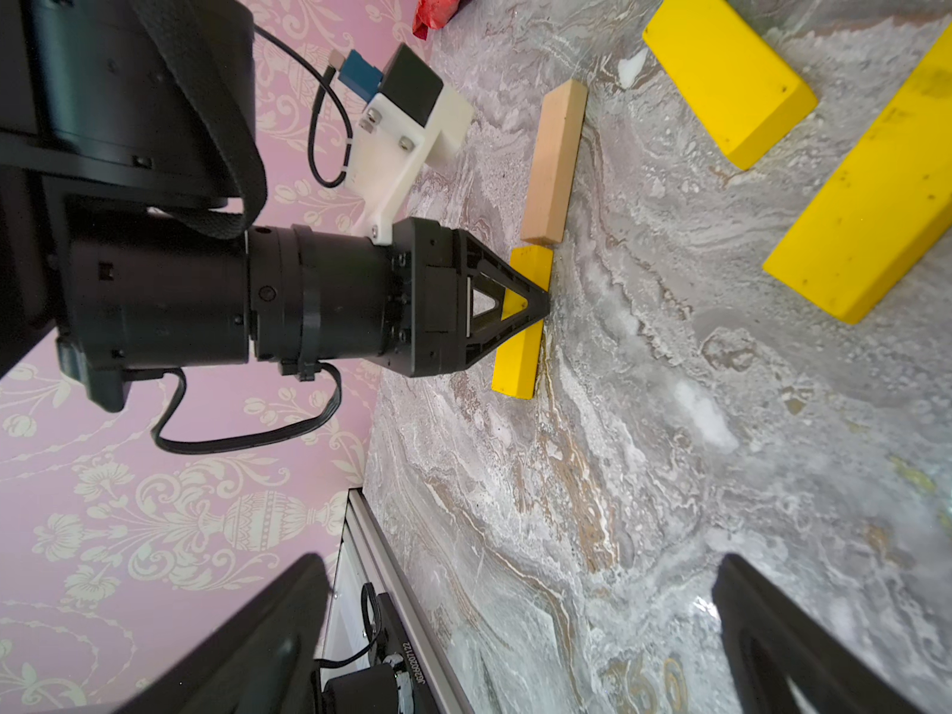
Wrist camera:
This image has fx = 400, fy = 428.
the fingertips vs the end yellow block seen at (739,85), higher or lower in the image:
lower
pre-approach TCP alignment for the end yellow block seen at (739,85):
8.4 cm right, then 10.4 cm up
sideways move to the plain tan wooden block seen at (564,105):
2.8 cm right
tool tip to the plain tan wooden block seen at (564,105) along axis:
21.6 cm
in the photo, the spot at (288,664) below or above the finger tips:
below
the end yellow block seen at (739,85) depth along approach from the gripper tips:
11.7 cm
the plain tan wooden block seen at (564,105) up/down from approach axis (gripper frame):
10.3 cm up
